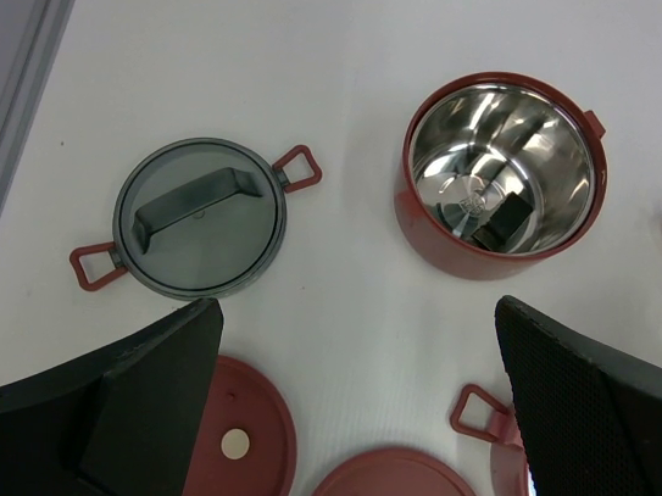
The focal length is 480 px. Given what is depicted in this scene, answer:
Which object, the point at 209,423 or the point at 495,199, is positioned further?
the point at 495,199

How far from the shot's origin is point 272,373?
38.1cm

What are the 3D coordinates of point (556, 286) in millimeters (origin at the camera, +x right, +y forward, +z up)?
(192, 396, -33)

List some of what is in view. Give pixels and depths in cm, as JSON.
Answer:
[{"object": "dark-red bowl", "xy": [443, 248], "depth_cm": 33.2}]

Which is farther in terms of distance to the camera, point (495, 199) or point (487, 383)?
point (495, 199)

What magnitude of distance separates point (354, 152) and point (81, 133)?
250mm

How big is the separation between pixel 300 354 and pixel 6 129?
34.5 cm

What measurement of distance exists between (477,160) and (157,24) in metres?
0.337

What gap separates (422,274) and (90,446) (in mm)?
340

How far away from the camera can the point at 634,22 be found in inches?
18.46

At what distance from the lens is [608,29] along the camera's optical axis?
1.532 ft

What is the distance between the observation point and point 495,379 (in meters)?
0.376

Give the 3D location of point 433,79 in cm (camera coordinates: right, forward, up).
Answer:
(9.9, 45.3, 16.2)

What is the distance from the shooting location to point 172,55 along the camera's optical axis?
463 mm

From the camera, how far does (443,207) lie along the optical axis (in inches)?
16.21

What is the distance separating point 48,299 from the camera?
400mm

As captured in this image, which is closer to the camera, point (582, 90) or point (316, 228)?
point (316, 228)

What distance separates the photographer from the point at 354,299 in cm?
39.6
